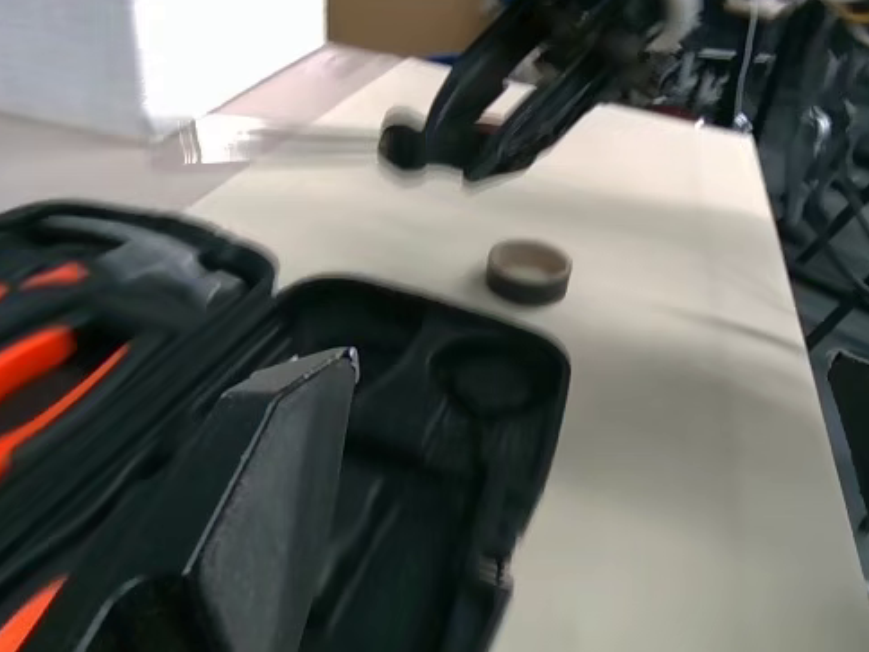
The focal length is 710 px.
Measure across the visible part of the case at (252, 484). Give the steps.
Actual size ≈ 16.3 cm
Endpoints: (0, 484), (543, 484)
Apparent size = 543 - 0 = 543 px
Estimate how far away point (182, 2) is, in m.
0.462
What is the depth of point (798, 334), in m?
0.403
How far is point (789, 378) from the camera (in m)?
0.365
